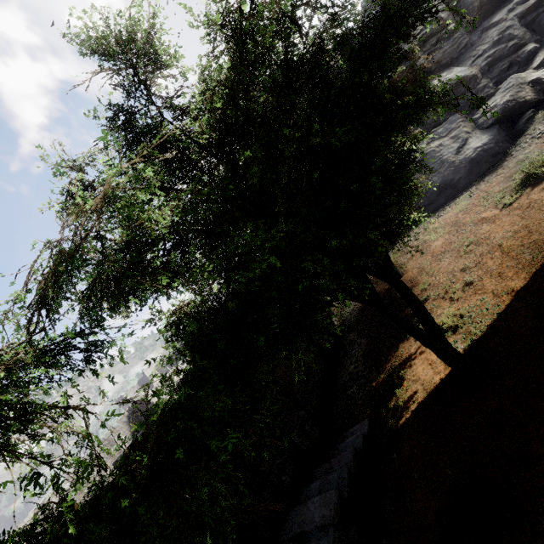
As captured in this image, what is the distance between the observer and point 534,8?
15.8 meters

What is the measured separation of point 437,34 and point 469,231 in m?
15.4

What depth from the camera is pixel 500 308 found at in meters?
8.30

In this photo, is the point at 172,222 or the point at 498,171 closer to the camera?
the point at 172,222

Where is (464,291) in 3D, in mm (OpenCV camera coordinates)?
(7172, 712, 10133)

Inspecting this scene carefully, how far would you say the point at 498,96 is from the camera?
14844mm

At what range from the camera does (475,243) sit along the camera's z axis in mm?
11469

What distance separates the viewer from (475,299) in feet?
30.8

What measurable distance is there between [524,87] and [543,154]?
6.22 metres

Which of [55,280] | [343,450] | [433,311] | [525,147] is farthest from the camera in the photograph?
[525,147]

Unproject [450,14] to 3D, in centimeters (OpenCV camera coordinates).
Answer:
(1170, -1695, 1788)

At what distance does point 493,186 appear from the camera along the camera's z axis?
44.0ft

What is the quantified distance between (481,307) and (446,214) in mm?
8699

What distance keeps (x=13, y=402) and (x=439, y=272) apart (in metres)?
14.0

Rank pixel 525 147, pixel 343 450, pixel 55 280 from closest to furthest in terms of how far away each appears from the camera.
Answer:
pixel 55 280 → pixel 343 450 → pixel 525 147

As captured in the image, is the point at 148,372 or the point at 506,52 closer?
the point at 506,52

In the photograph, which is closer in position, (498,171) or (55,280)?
(55,280)

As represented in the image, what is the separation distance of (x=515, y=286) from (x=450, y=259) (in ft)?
13.2

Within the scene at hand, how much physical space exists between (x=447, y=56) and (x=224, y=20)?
20.9 meters

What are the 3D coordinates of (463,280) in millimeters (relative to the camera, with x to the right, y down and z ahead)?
(7416, 345, 10523)

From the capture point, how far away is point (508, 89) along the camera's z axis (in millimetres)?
14547

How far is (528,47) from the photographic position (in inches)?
615

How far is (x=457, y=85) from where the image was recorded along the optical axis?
666 inches
